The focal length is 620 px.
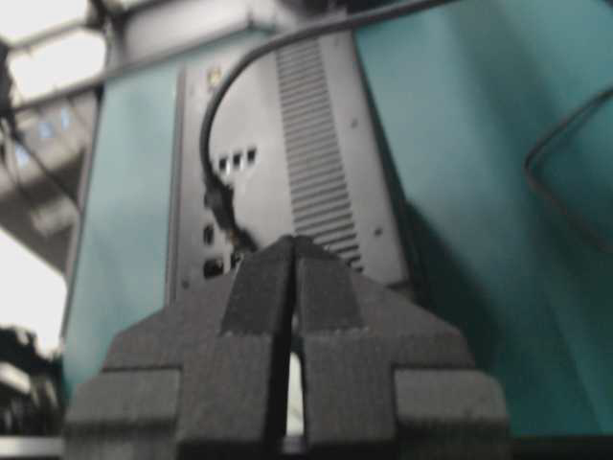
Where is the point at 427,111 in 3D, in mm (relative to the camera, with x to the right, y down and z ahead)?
(108, -111, 542)

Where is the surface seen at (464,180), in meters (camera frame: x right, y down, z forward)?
(0.127, -0.046, 0.490)

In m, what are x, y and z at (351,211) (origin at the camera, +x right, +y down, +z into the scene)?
(0.022, -0.012, 0.276)

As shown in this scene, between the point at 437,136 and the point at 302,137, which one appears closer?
the point at 302,137

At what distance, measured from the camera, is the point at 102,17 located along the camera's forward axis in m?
0.80

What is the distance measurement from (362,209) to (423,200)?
0.749 ft

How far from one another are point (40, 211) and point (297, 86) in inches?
15.91

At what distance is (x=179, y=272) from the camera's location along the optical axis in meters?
0.29

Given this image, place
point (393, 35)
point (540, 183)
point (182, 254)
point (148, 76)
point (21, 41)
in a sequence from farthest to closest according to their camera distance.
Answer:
point (21, 41)
point (148, 76)
point (393, 35)
point (540, 183)
point (182, 254)

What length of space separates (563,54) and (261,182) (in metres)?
0.36

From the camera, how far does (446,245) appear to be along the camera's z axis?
0.46 m

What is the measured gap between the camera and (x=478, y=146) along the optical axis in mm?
504

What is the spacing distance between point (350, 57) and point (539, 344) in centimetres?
22.0

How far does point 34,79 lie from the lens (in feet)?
2.53

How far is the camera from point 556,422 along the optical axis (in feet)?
1.23

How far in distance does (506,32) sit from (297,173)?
36.1 cm

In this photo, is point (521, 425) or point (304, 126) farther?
point (521, 425)

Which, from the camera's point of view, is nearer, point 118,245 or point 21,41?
point 118,245

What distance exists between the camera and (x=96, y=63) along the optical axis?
74.8cm

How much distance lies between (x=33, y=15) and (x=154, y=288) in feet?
1.79

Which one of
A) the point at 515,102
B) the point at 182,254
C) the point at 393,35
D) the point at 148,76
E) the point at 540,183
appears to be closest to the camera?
the point at 182,254

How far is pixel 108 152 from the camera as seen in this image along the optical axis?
647 mm

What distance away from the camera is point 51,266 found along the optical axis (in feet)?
1.92
